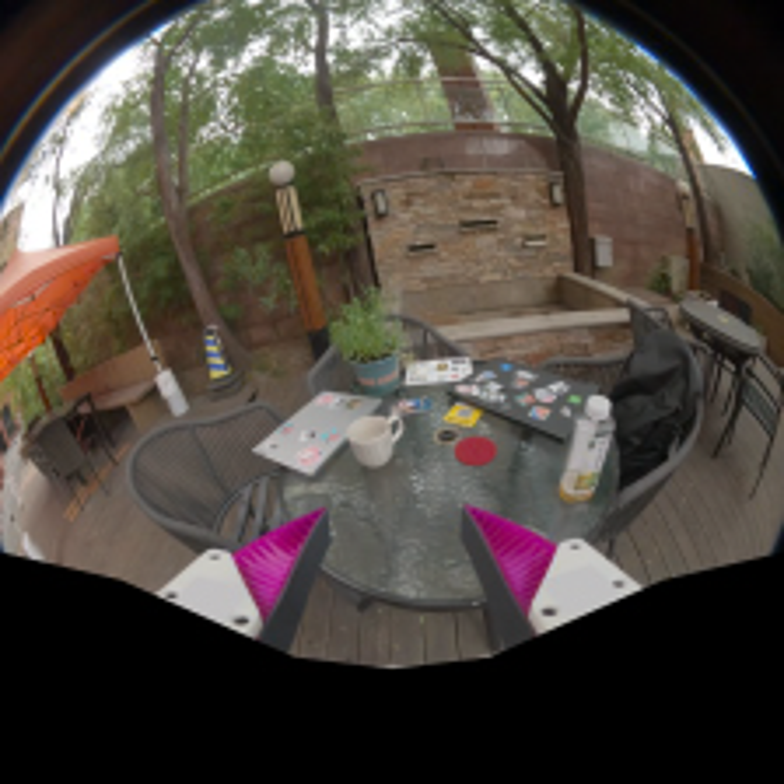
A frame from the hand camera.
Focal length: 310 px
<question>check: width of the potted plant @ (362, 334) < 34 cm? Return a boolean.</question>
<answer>true</answer>
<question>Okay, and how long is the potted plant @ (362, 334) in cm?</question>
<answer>27</answer>
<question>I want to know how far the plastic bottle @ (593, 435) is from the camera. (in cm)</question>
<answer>39</answer>
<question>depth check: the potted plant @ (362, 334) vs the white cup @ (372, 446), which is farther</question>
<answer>potted plant</answer>
